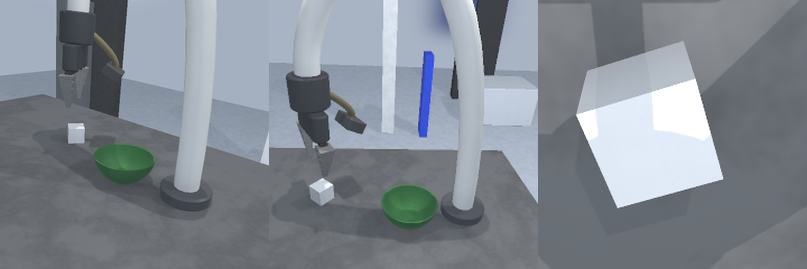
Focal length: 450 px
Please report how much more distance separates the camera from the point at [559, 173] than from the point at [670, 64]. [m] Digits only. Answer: 0.038
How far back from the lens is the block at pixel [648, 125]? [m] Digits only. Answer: 0.132
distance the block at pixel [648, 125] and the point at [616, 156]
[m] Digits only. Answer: 0.014
